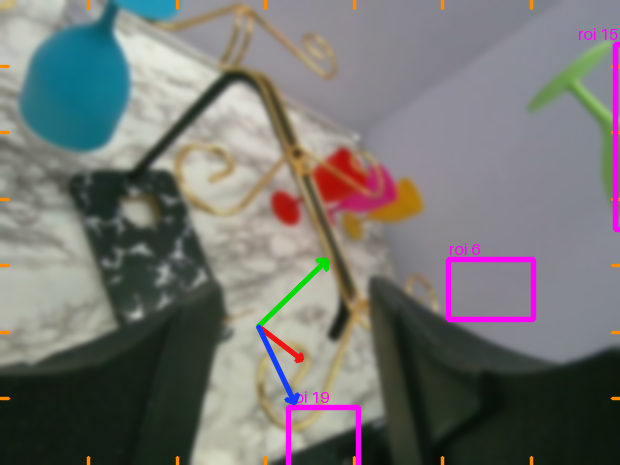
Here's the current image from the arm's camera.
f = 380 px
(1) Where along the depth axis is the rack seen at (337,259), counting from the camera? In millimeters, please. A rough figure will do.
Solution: around 326 millimetres
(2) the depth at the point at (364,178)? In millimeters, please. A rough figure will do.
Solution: around 680 millimetres
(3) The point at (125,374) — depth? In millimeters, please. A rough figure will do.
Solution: around 71 millimetres
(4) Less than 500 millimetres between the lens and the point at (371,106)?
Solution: no
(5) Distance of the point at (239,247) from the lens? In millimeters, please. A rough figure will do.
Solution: around 625 millimetres
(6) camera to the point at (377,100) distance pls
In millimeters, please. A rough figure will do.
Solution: around 1020 millimetres
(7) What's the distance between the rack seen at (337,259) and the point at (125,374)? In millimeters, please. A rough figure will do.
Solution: around 261 millimetres
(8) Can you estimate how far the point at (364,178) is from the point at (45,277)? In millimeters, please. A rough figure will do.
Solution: around 493 millimetres
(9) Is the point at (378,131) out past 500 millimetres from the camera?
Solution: yes
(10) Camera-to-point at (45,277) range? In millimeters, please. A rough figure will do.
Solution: around 405 millimetres
